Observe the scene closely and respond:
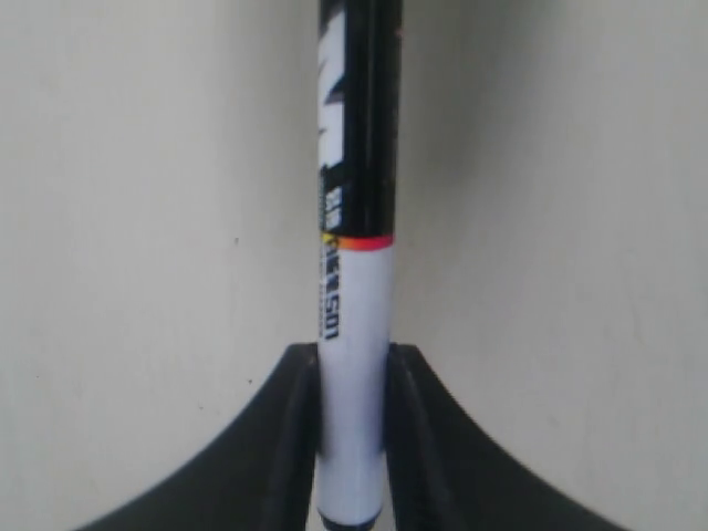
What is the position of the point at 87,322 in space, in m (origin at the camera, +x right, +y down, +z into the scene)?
(-0.097, 0.030, 0.201)

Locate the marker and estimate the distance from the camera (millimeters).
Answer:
(356, 221), 96 millimeters

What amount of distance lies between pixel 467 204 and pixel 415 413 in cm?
5.6

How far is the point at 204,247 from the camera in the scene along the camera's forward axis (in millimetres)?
166

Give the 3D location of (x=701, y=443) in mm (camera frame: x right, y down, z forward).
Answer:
(76, 44, 120)

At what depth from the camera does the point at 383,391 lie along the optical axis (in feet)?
0.353

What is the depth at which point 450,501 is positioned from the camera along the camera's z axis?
6.4 cm

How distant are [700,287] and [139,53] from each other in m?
0.152

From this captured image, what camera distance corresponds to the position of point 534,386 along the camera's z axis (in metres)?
0.133

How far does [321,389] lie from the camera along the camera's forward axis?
0.106m

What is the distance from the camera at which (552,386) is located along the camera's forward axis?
13.1cm

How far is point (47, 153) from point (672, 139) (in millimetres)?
182

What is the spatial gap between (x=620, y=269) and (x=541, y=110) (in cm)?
3.8

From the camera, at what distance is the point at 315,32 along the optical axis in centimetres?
13.1

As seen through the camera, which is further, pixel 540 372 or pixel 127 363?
pixel 127 363

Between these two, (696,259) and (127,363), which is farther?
(127,363)

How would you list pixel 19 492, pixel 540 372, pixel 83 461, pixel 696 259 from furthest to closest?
pixel 19 492 > pixel 83 461 > pixel 540 372 > pixel 696 259

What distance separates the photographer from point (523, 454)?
13.9cm
